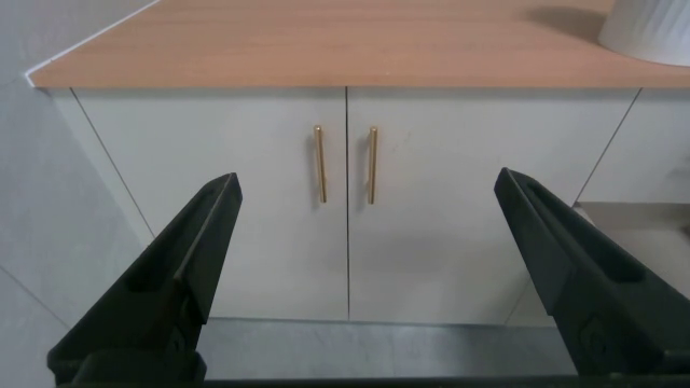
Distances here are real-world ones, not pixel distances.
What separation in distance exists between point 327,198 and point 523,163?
0.331 metres

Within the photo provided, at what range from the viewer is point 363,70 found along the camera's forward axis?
458mm

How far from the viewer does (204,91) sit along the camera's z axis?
1.573ft

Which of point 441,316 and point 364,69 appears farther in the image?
point 441,316

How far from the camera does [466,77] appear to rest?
44.9 centimetres

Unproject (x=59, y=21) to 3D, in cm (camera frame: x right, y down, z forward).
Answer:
(-43.3, -27.2, 52.5)

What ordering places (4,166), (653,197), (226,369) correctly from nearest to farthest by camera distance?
(4,166), (653,197), (226,369)

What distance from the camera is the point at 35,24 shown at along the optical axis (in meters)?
0.485

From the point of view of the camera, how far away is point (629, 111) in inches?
19.49

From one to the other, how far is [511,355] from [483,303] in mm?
231

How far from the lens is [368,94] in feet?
1.575

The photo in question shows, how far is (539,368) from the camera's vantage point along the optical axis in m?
0.918

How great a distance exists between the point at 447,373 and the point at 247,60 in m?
0.868

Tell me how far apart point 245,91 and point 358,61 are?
16.2 cm

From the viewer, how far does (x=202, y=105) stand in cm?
49.3

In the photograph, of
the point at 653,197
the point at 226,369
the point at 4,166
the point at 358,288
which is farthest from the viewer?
the point at 226,369

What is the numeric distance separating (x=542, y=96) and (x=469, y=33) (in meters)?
0.207

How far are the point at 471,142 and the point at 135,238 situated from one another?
25.88 inches

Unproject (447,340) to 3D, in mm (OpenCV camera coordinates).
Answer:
(296, 400, 974)

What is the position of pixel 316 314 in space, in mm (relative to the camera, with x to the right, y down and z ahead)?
(-68, 296, 887)

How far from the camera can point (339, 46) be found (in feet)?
1.728

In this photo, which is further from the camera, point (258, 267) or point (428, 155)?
point (258, 267)

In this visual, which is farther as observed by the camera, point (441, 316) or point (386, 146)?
point (441, 316)
